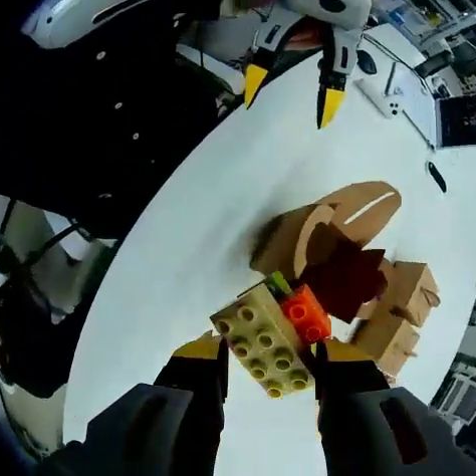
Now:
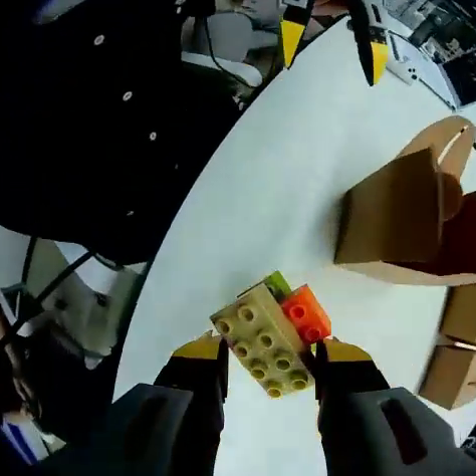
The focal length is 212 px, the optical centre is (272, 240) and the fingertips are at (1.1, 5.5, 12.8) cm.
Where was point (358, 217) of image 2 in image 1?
[277, 241]
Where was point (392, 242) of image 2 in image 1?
[291, 269]
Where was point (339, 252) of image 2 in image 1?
[257, 263]
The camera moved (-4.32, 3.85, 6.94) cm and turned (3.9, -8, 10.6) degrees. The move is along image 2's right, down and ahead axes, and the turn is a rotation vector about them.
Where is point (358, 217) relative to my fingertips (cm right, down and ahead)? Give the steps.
Same point in image 1: (277, 241)
Lens distortion: too large to triangulate
Depth by eye ≈ 20.4 cm
Right of the camera ≈ 8.8 cm
Down from the camera ≈ -2.4 cm
From the fingertips = (right, down, depth) - fingertips = (8.8, -2.4, 20.4) - (1.1, 5.5, 12.8) = (7.7, -7.9, 7.6) cm
Would closing now pinch that exact spot? no
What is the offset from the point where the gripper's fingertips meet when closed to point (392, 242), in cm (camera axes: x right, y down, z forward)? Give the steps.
Same point in image 1: (291, 269)
Lens distortion: too large to triangulate
Depth by eye ≈ 14.5 cm
Right of the camera ≈ 9.3 cm
Down from the camera ≈ 0.2 cm
From the fingertips = (right, down, depth) - fingertips = (9.3, 0.2, 14.5) - (1.1, 5.5, 12.8) = (8.2, -5.3, 1.7) cm
Would closing now pinch that exact spot? no
